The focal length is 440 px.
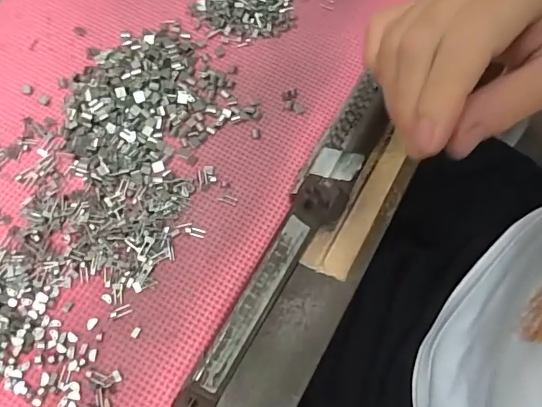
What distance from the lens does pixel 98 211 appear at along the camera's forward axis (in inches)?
10.73

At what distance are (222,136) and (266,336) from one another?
136mm

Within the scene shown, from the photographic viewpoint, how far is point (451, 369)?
32.0 cm

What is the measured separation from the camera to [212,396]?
9.57 inches

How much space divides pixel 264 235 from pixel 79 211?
11.7 cm

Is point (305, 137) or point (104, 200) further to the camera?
point (305, 137)

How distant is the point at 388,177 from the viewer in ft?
1.033

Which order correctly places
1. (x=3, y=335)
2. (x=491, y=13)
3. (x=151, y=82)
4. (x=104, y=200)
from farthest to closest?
(x=151, y=82), (x=104, y=200), (x=3, y=335), (x=491, y=13)

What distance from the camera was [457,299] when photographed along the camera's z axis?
0.358m

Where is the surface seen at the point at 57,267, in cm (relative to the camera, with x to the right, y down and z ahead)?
(-12.8, 3.8, 25.9)

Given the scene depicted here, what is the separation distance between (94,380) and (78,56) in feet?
0.736

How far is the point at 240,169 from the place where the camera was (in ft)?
0.972

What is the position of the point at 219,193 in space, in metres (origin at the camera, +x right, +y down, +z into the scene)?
(-0.034, -0.006, 0.288)

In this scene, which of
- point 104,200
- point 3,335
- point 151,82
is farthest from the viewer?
point 151,82

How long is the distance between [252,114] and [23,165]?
0.510ft

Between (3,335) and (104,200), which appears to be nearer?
(3,335)

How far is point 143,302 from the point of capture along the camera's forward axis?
25.7cm

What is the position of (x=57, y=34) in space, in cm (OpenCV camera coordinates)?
(-15.7, -12.4, 32.8)

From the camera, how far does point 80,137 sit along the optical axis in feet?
0.951

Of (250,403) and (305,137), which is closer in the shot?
(250,403)

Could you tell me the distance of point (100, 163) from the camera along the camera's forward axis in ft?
0.930

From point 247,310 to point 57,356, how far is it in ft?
0.357

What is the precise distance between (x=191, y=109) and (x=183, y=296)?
0.425 feet
